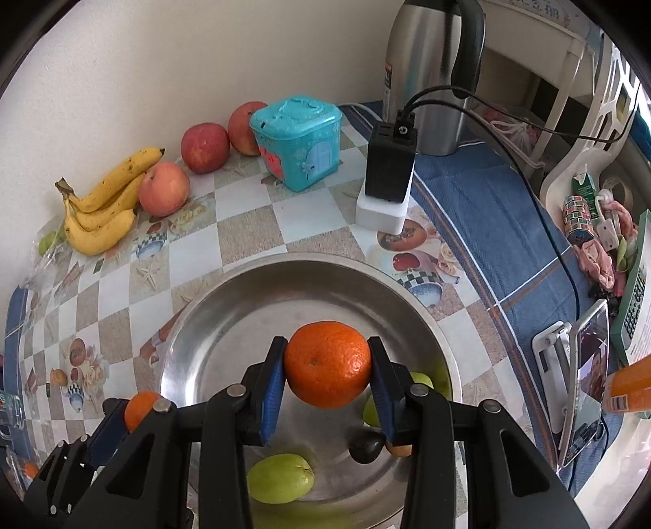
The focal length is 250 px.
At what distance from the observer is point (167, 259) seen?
249 millimetres

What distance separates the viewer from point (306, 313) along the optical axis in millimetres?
211

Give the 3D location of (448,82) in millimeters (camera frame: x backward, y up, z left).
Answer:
(-204, 240, -152)

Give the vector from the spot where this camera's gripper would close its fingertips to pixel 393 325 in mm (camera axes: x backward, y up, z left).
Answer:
(-62, 0, -54)

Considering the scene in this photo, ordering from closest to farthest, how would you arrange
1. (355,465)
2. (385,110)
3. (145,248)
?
(355,465), (145,248), (385,110)

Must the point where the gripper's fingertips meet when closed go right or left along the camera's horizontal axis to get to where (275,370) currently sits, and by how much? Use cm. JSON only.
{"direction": "left", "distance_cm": 2.0}

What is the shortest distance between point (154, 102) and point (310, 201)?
12.18 inches

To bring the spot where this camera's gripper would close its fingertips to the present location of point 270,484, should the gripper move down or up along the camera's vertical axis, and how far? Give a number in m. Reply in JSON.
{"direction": "down", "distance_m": 0.103}

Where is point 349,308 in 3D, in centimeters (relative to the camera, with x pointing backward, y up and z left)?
(-20.8, -2.4, -2.1)

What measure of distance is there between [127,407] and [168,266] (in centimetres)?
17.7

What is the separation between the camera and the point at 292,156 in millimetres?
225

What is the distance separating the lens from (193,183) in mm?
306

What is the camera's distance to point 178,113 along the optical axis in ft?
0.911

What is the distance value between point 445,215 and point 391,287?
133mm

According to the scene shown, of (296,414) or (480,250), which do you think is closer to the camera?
(296,414)

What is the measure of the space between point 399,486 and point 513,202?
35.1cm

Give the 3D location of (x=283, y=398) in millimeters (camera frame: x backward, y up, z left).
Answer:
(-184, -96, 33)

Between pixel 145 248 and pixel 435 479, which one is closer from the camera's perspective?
pixel 435 479

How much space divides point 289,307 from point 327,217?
0.348 feet

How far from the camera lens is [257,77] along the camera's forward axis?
0.281 m

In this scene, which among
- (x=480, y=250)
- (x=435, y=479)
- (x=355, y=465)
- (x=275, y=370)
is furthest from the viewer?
(x=480, y=250)

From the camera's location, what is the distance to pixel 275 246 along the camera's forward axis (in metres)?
0.244

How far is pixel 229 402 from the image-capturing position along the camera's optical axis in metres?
0.070

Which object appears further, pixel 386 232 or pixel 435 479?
pixel 386 232

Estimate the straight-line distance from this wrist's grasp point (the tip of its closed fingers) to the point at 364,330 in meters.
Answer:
0.079

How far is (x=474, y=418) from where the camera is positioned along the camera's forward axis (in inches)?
2.57

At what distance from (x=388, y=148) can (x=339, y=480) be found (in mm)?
262
